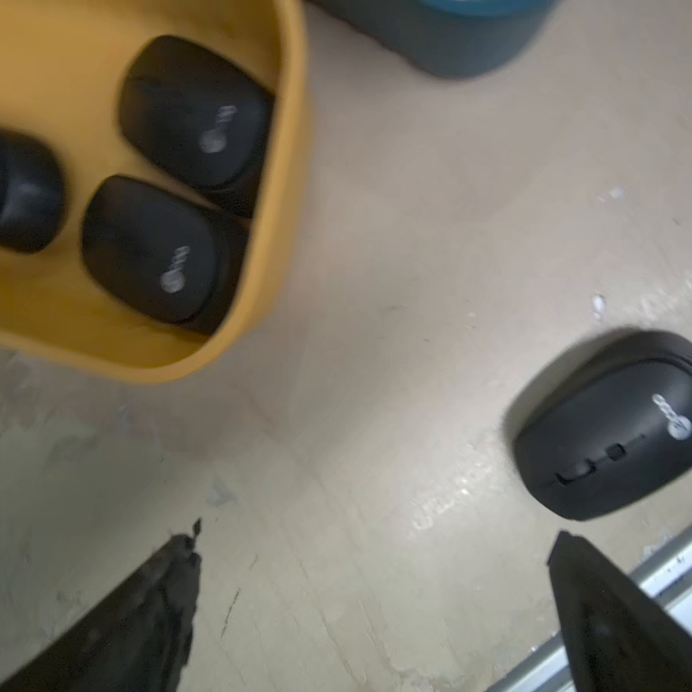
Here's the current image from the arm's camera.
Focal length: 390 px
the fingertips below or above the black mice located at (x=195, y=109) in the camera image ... Below
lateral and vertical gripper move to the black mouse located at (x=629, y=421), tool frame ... Right: 10.8 centimeters, down: 2.1 centimeters
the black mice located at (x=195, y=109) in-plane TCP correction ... Left: 8.3 centimeters, up: 9.4 centimeters
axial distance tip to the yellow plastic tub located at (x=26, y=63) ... 18.1 centimeters
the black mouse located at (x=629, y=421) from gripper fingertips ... 13.3 centimeters
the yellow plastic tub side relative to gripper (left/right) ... Left
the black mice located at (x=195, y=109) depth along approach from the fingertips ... 13.2 centimeters
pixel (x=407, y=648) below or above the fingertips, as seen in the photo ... Below
